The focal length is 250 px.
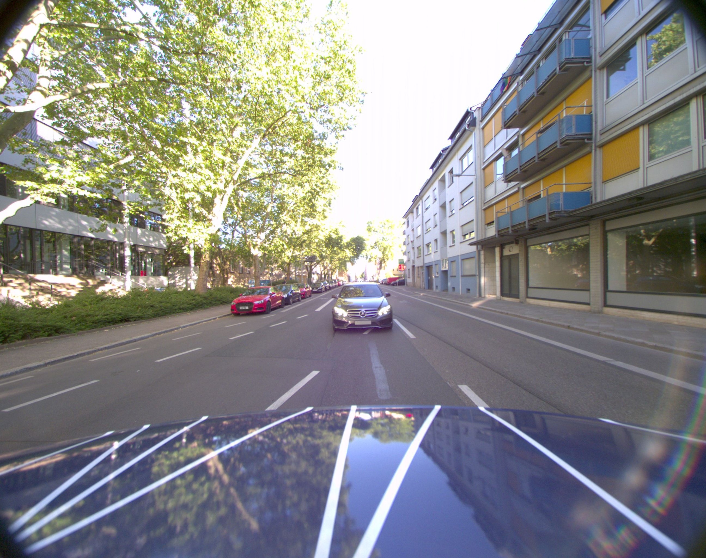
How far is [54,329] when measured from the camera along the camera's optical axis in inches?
281

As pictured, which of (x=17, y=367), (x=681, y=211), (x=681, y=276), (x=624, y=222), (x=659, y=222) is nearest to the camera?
(x=17, y=367)

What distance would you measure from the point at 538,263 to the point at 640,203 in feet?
20.3

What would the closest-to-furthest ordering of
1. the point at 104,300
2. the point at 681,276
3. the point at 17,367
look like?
the point at 17,367
the point at 104,300
the point at 681,276

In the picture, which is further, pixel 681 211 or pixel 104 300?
pixel 104 300

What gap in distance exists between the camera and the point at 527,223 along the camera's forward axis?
10.5 metres

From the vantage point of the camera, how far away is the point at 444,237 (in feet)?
85.3

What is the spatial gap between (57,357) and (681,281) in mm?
24949

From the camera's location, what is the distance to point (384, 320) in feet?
23.6

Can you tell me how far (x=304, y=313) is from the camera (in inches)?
513

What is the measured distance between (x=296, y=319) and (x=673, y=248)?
63.1ft

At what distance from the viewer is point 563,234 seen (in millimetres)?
10574

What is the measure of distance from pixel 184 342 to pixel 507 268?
16.1 m

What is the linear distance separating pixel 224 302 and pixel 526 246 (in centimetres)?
1785

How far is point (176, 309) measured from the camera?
11.9 metres

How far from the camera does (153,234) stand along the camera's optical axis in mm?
26136

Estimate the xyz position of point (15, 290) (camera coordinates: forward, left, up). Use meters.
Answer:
(11.69, 15.99, -0.39)

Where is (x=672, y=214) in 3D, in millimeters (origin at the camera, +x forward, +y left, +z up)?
(6886, -8831, 1871)

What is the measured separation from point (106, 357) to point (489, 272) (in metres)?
18.8

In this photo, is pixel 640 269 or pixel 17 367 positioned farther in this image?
pixel 640 269

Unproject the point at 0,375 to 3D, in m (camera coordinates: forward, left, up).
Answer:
(4.92, 7.04, -1.86)

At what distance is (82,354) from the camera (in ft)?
20.6

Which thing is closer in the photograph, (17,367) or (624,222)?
(17,367)
